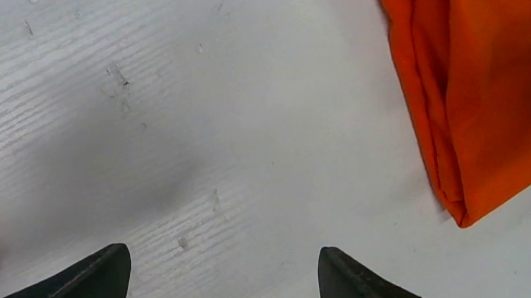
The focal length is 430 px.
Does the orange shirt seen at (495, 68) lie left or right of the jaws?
Right

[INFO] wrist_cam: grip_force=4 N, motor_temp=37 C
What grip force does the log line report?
4 N

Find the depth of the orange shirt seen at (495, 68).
23.3cm

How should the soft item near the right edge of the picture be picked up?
Pinch a raised fold gently between the two fingers and lift it slowly.

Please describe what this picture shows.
The picture shows a pale, scuffed surface with a folded piece of orange-red fabric at the upper right and the tips of two dark gripper fingers at the bottom edge.

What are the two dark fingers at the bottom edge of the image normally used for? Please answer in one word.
Gripping

